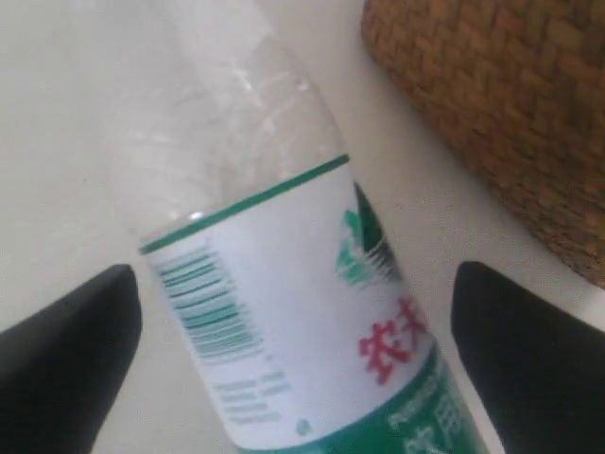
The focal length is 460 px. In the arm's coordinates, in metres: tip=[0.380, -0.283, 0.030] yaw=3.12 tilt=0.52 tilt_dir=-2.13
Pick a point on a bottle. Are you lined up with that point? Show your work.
Bottle: at (284, 312)
Spot straight below the gripper: (307, 329)
Error right in the picture: about -0.013 m
Error up in the picture: about 0.009 m
Picture right, in the arm's axes = (cos(yaw), sin(yaw)) = (cos(3.12), sin(3.12)) = (-1.000, 0.022)
Picture up, in the arm's axes = (-sin(yaw), cos(yaw)) = (-0.022, -1.000)
Move = error right * picture right + error up * picture up = -0.013 * (-1.000, 0.022) + 0.009 * (-0.022, -1.000) = (0.013, -0.009) m
Target = tip + move = (0.380, -0.283) + (0.013, -0.009) = (0.393, -0.292) m
Distance to move = sqrt(0.013^2 + (-0.009)^2) = 0.016 m
Lined up (within 0.02 m)? 0.016 < 0.02, so yes
